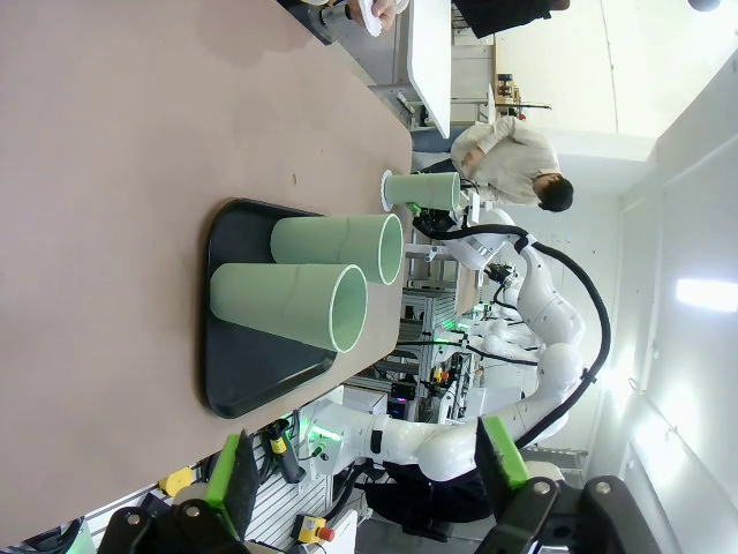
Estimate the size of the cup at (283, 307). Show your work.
Actual size ≈ 17.0 cm
Endpoints: (210, 306), (365, 309)
Size in pixels = √((365 − 210)² + (309 − 306)²) = 155 px
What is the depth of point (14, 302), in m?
0.229
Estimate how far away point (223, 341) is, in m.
0.470
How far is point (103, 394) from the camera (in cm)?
31.3
